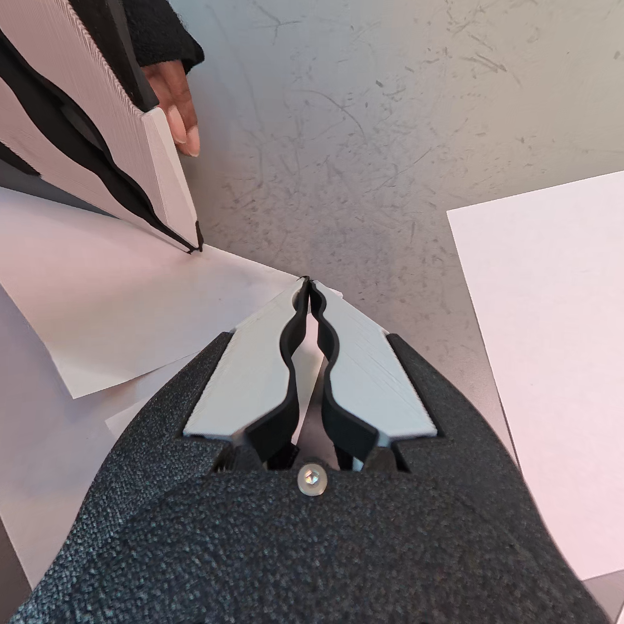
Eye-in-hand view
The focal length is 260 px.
Prompt: Find the depth of pixel [508, 18].
Response: 0.168 m

Prompt: Estimate the distance between the camera and pixel [258, 307].
Response: 0.152 m

Prompt: Say the depth of pixel [192, 149].
Response: 0.145 m

Prompt: how far past pixel [417, 404] is pixel [477, 126], depth-wise
Response: 0.091 m

